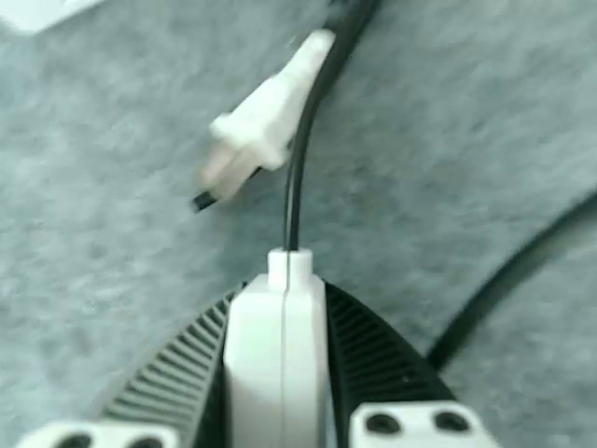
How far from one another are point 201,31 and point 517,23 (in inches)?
3.29

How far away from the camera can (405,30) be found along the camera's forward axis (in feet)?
0.368

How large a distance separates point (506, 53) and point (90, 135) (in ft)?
0.370

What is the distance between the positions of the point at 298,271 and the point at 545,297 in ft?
0.247

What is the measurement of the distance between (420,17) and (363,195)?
4.9 centimetres

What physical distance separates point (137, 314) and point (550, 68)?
13.1cm

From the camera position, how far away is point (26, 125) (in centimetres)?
11.3

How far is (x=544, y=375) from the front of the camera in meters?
0.125

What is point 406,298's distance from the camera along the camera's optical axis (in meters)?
0.120

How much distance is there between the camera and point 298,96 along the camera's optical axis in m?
0.105

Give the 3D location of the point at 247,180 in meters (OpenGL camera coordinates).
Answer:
(-0.011, 0.011, -0.116)

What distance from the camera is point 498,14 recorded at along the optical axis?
112 millimetres

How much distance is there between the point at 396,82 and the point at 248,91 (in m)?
0.040

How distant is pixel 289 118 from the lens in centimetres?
10.4

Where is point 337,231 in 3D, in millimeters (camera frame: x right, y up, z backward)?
(13, -3, -118)

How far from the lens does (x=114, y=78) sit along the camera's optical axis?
0.368 ft

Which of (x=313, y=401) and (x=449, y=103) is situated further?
(x=449, y=103)

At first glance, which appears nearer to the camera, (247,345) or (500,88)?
(247,345)

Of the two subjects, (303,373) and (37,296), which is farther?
(37,296)

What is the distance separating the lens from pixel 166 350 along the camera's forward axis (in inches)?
3.47

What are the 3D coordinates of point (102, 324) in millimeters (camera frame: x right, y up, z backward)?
(-52, -29, -120)
